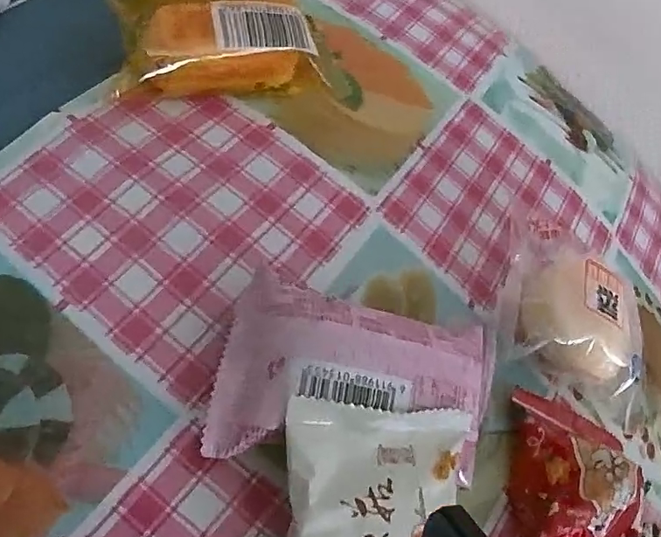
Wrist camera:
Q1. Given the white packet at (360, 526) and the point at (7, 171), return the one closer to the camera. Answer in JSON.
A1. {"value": "white packet at (360, 526)"}

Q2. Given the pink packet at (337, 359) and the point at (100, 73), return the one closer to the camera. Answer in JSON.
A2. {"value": "pink packet at (337, 359)"}

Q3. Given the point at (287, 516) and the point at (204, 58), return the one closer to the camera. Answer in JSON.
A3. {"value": "point at (287, 516)"}

